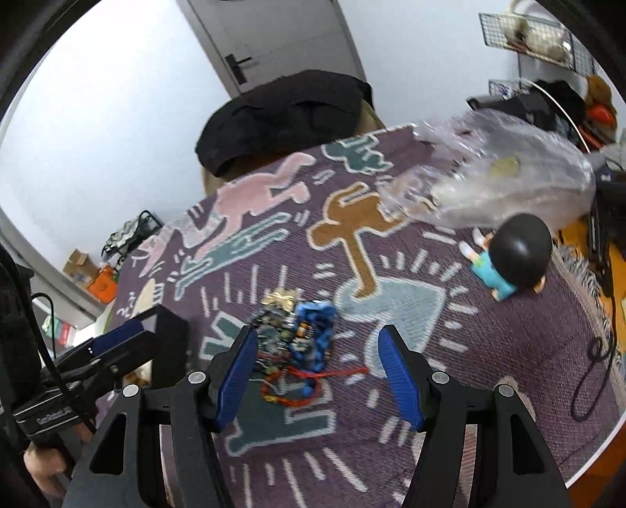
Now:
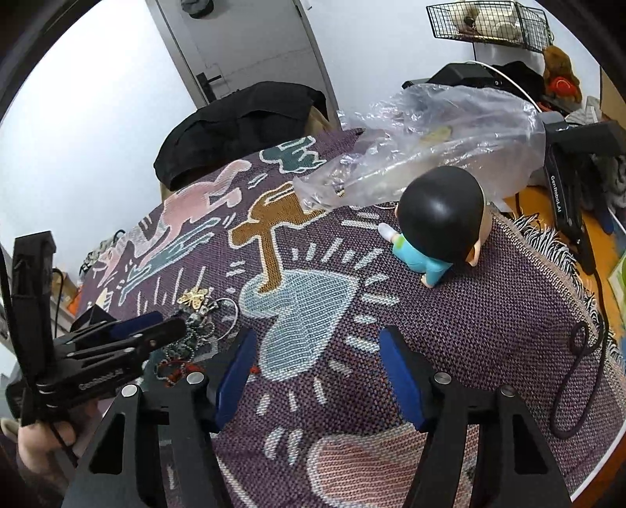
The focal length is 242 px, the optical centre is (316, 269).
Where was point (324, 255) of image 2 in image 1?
[413, 265]
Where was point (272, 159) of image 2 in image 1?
[337, 156]
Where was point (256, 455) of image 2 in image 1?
[370, 442]
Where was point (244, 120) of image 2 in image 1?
[293, 109]
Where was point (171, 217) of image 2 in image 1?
[227, 207]
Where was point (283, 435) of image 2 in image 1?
[398, 423]
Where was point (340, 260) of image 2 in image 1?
[428, 272]
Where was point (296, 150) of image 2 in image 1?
[360, 149]
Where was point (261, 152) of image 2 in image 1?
[323, 147]
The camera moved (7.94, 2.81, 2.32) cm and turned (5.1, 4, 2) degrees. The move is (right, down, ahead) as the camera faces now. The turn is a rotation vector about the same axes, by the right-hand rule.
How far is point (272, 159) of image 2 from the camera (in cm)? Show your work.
In image 1: (337, 156)
Lens distortion: too large to triangulate
Depth ≈ 39.4 cm
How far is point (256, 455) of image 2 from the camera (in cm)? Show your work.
In image 1: (370, 442)
Lens distortion: too large to triangulate
Depth ≈ 12.6 cm
